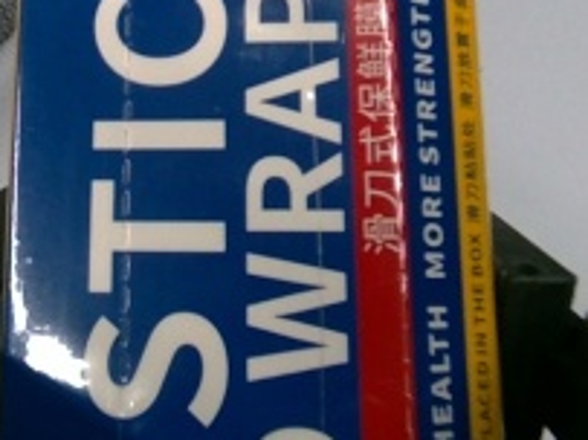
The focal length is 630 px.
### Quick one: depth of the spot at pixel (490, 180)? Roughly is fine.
0.27 m

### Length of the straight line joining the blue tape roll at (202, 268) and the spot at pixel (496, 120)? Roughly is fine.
Not in this picture

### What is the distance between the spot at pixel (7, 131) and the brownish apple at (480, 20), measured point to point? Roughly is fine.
Not in the image

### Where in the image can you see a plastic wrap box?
(238, 186)

